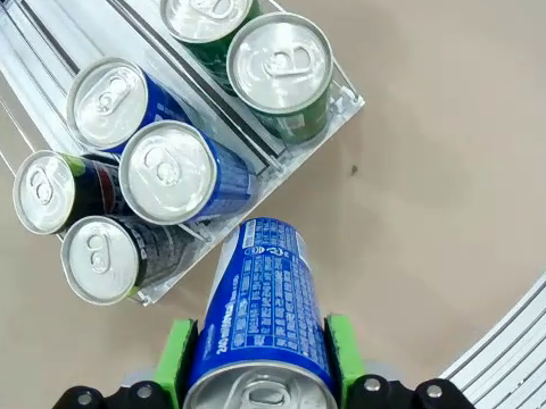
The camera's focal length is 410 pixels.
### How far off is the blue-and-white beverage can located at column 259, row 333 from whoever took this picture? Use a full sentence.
The estimated depth of the blue-and-white beverage can located at column 259, row 333 from the camera is 119 millimeters.

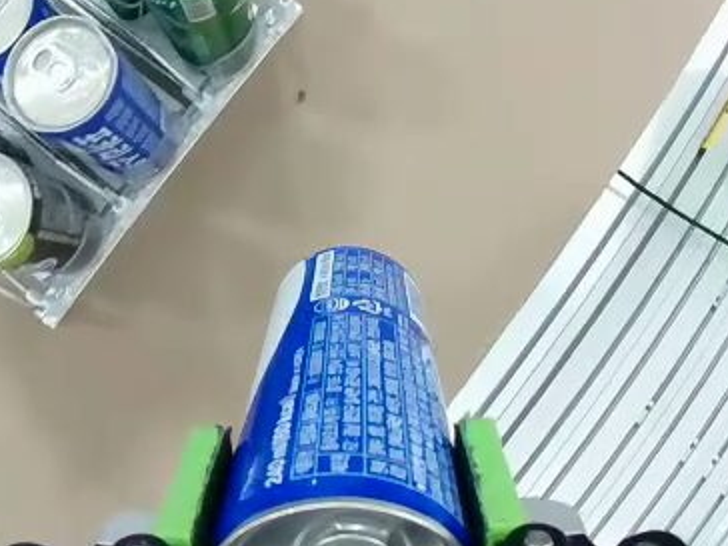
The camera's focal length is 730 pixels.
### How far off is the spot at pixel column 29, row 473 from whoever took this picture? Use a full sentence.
The estimated depth of the spot at pixel column 29, row 473 from the camera is 411 millimeters.

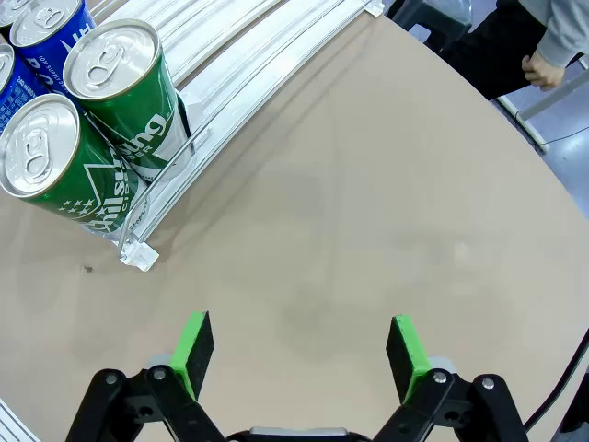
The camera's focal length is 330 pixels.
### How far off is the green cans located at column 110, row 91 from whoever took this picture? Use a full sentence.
The estimated depth of the green cans located at column 110, row 91 from the camera is 126 millimeters.

